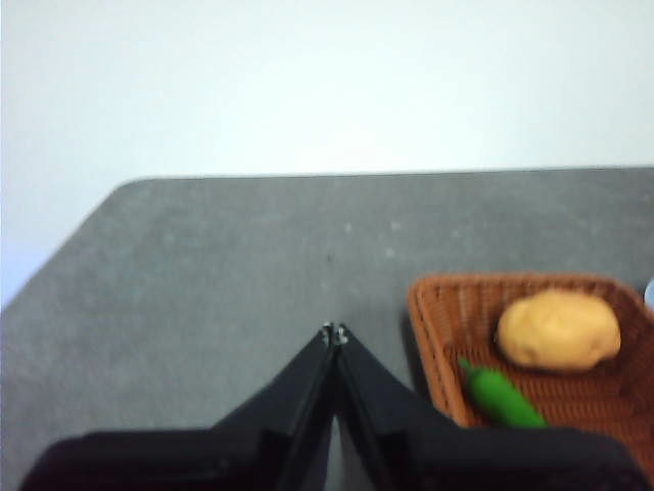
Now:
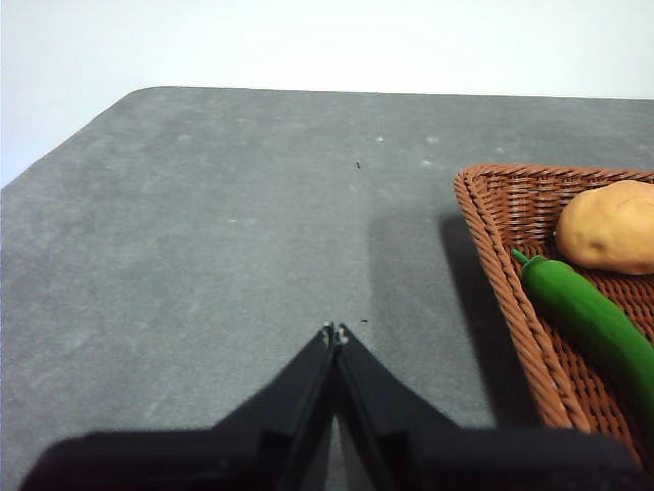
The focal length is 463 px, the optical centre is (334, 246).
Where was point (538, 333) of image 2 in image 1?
hidden
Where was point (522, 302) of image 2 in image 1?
hidden
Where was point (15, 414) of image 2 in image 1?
out of view
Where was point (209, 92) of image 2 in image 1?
[191, 183]
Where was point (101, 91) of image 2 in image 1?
[89, 186]
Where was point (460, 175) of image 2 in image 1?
[411, 289]
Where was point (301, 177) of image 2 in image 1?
[277, 276]
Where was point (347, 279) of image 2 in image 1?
hidden
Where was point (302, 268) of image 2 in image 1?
hidden
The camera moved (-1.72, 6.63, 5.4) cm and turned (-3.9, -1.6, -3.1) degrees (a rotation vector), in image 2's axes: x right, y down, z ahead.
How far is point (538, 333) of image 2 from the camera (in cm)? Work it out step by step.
Same point in image 1: hidden, so can't triangulate
Estimated depth ≈ 21.5 cm
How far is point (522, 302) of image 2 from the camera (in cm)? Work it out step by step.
Same point in image 1: hidden, so can't triangulate
Estimated depth ≈ 23.1 cm
